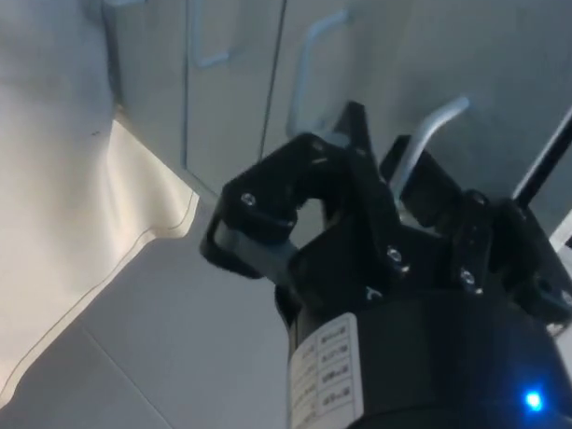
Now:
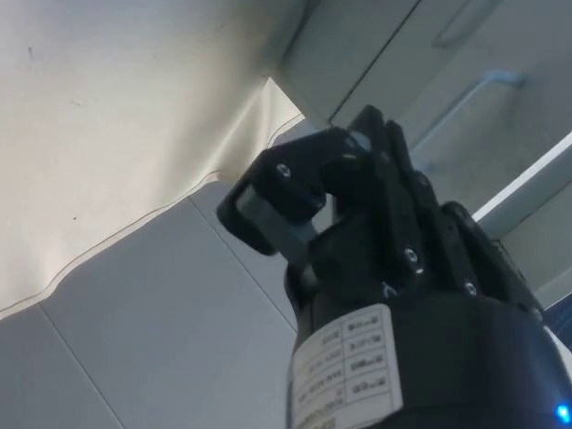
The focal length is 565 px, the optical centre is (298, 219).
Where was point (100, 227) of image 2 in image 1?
[27, 325]
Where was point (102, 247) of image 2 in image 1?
[50, 339]
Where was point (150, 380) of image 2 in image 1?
[232, 417]
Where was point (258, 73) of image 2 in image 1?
[94, 130]
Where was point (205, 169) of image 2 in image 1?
[126, 232]
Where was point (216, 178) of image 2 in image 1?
[153, 236]
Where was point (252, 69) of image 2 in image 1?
[83, 129]
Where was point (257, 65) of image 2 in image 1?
[86, 124]
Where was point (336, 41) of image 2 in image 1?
[148, 72]
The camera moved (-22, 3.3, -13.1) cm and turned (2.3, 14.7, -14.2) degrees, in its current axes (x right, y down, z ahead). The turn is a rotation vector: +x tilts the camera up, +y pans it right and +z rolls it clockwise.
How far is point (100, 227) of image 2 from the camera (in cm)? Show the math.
In image 1: (27, 325)
Lens distortion: small
With the camera's turn undone = (27, 325) rotated by (-2.3, -14.7, 14.2) degrees = (-209, 267)
Disparity in x = -209 - 100 = -309 px
Pixels from centre = -209 - 298 = -507 px
Depth = (focal length * move right - pixels from centre * move ahead) / disparity = (565 * (-22) - (-507) * (-13.1)) / (-309) = (-12430 - 6641.7) / (-309) = -19071.7 / (-309) = 61.7 cm
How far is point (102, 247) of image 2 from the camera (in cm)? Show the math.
In image 1: (50, 339)
Lens distortion: small
With the camera's turn undone = (50, 339) rotated by (-2.3, -14.7, 14.2) degrees = (-183, 289)
Disparity in x = -183 - 102 = -285 px
Pixels from centre = -183 - 298 = -481 px
Depth = (focal length * move right - pixels from centre * move ahead) / disparity = (565 * (-22) - (-481) * (-13.1)) / (-285) = (-12430 - 6301.1) / (-285) = -18731.1 / (-285) = 65.7 cm
